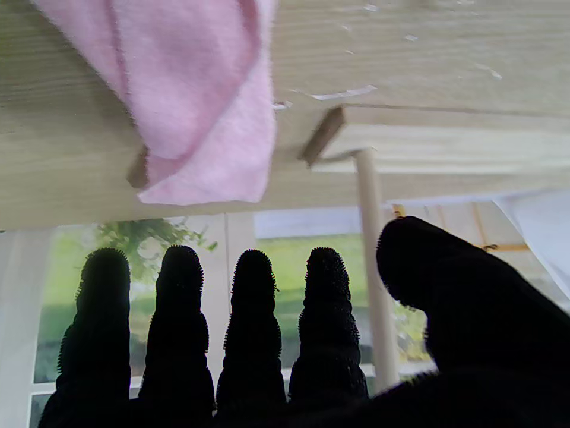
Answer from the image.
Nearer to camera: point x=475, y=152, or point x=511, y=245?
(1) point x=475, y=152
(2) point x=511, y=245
1

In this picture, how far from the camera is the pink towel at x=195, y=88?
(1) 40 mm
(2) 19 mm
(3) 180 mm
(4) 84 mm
3

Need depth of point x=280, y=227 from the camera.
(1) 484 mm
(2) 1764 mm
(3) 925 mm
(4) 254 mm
1

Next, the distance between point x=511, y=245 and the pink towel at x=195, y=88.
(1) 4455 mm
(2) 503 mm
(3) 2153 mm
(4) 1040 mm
2

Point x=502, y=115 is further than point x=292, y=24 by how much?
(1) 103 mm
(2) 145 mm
1

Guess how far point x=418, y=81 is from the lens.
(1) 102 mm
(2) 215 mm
2

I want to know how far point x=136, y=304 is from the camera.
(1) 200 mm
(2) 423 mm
2

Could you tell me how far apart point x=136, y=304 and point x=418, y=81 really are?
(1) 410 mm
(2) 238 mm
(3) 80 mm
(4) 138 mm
1

